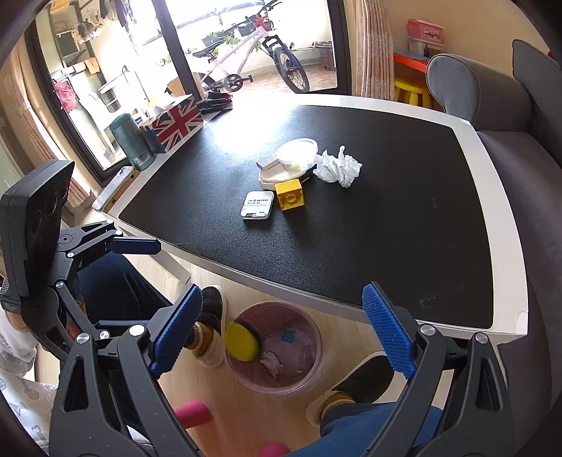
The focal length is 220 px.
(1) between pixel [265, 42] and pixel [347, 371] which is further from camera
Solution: That would be pixel [265, 42].
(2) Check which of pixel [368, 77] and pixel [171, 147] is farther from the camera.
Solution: Pixel [368, 77] is the farther one.
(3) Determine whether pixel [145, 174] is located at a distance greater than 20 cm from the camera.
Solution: yes
